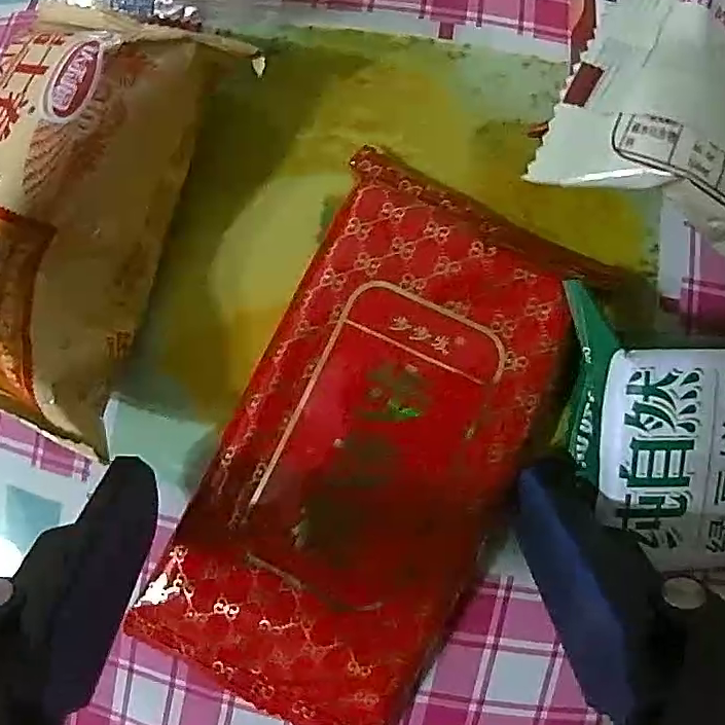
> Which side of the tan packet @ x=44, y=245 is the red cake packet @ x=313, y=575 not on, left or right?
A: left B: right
A: left
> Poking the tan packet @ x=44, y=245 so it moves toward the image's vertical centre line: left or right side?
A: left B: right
A: left
